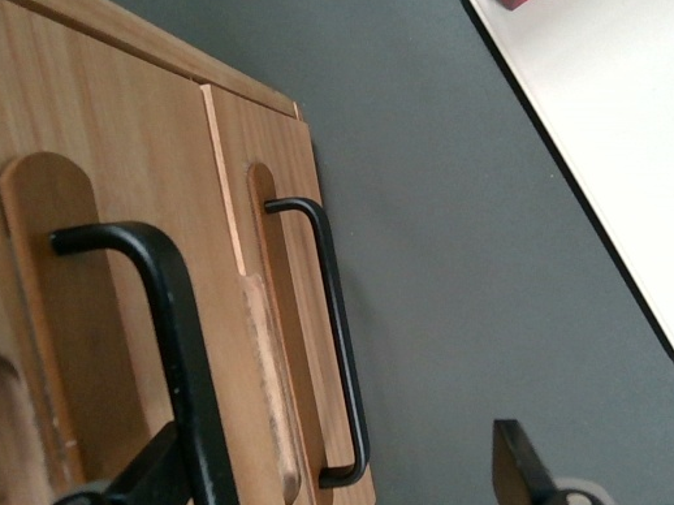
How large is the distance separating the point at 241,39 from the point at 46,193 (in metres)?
0.304

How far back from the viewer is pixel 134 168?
188 mm

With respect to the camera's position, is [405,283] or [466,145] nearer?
[466,145]

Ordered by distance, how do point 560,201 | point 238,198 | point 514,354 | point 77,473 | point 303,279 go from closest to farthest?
point 77,473 < point 238,198 < point 303,279 < point 560,201 < point 514,354

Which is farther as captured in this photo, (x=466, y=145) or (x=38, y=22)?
(x=466, y=145)

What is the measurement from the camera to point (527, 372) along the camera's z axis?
1.262 ft

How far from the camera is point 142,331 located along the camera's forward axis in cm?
17.2

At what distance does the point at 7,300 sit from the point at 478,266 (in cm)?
31.8

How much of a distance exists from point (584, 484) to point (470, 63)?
0.342 metres

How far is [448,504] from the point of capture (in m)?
0.417

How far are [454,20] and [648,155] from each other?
17.0 centimetres

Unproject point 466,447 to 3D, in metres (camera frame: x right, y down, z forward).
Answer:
(0.107, 0.161, 0.406)

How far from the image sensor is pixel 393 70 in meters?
0.379

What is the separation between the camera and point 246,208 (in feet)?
0.859

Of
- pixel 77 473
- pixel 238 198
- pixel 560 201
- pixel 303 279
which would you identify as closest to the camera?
pixel 77 473

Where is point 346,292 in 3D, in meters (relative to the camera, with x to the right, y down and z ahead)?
(0.009, 0.033, 0.414)

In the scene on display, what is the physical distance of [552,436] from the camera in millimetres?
386

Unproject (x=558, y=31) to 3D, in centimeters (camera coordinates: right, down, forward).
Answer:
(15.7, -15.6, 34.3)

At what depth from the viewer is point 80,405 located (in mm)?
141

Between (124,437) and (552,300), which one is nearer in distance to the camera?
(124,437)

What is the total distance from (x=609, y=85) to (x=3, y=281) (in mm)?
368

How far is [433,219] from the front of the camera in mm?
387

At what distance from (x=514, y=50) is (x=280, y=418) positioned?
0.295 metres
